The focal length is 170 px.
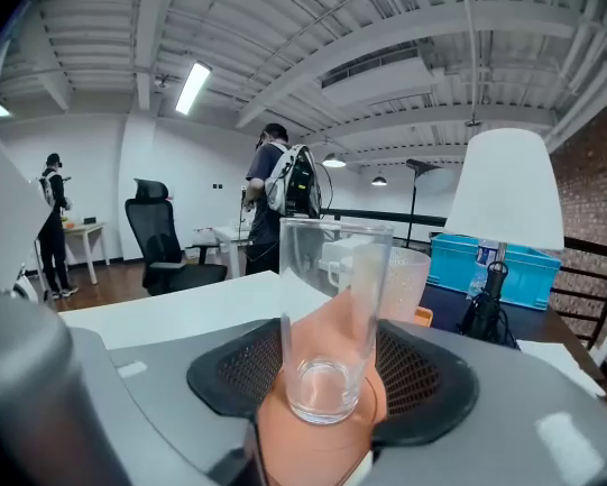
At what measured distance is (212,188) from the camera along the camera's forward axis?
324.7 cm

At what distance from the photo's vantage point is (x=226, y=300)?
1.220 feet

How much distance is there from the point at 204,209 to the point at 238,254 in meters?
2.627

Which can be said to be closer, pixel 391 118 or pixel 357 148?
pixel 391 118

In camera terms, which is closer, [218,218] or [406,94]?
[406,94]

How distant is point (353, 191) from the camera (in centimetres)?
495.9

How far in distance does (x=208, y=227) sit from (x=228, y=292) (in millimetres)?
3439

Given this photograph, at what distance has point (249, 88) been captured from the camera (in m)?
2.263

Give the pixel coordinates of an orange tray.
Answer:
(310, 466)

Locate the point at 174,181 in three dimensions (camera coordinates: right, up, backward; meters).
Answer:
(-2.432, 1.116, -2.735)

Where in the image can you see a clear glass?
[329,324]

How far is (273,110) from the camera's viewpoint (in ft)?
9.639

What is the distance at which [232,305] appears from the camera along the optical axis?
35.2 centimetres

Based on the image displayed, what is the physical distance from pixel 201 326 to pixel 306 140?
15.642ft

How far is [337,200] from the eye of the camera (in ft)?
15.442

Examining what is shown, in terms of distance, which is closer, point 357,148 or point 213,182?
point 213,182

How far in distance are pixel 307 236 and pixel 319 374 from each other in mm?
78

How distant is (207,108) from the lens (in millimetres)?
2667

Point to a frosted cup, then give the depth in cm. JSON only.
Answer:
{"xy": [417, 282], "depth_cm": 12.6}

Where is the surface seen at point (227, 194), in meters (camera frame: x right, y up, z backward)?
(-1.648, 1.016, -3.476)
